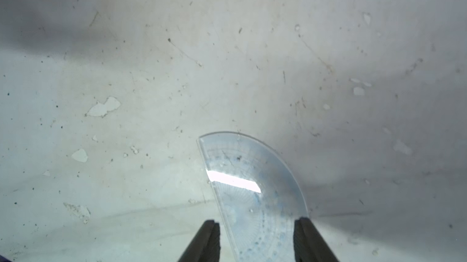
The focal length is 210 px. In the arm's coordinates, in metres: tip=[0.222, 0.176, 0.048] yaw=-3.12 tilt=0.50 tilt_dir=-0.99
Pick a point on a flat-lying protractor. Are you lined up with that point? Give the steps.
Flat-lying protractor: at (250, 209)
Going straight down, the gripper lands at: (272, 195)
Offset right in the picture ≈ -0.014 m
Offset up in the picture ≈ -0.010 m
Picture right, in the arm's axes = (cos(yaw), sin(yaw)) = (cos(-3.12), sin(-3.12)) = (-1.000, -0.022)
Picture up, in the arm's axes = (-sin(yaw), cos(yaw)) = (0.022, -1.000)
Move = offset right × picture right + offset up × picture up = -0.014 × (-1.000, -0.022) + (-0.010) × (0.022, -1.000) = (0.014, 0.010) m
Target = tip + move = (0.222, 0.176) + (0.014, 0.010) = (0.236, 0.186) m
Length of the move = √(0.014² + 0.010²) = 0.017 m
Lined up (within 0.02 m)? 0.017 < 0.02, so yes
